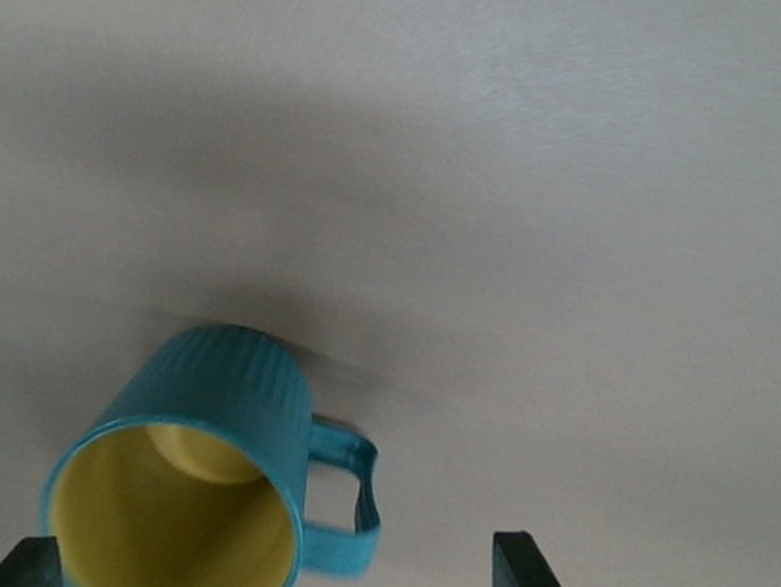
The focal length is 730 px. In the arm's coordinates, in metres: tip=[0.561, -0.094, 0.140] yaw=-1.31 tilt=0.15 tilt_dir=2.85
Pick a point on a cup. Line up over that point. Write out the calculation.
Cup: pixel (214, 478)
Spot straight below the gripper: (324, 340)
Offset right in the picture ≈ -0.049 m
Offset up in the picture ≈ -0.064 m
Picture right, in the arm's axes = (cos(yaw), sin(yaw)) = (cos(-1.31), sin(-1.31)) = (0.258, -0.966)
Picture up, in the arm's axes = (-sin(yaw), cos(yaw)) = (0.966, 0.258)
Move = offset right × picture right + offset up × picture up = -0.049 × (0.258, -0.966) + (-0.064) × (0.966, 0.258) = (-0.074, 0.031) m
Goal = tip + move = (0.561, -0.094) + (-0.074, 0.031) = (0.487, -0.063) m
Distance to move = √((-0.074)² + 0.031²) = 0.080 m
Lined up to begin with (within 0.02 m)? 0.080 ≥ 0.02, so no
